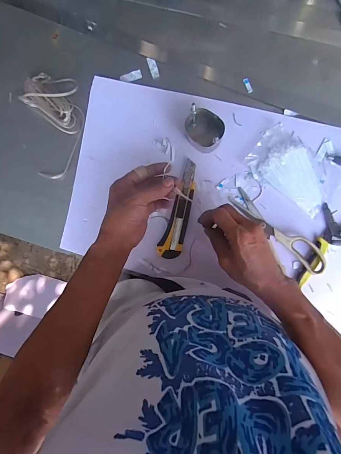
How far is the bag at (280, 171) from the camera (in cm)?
49.6
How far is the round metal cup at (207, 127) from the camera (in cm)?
47.5
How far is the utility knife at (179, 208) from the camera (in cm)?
50.5
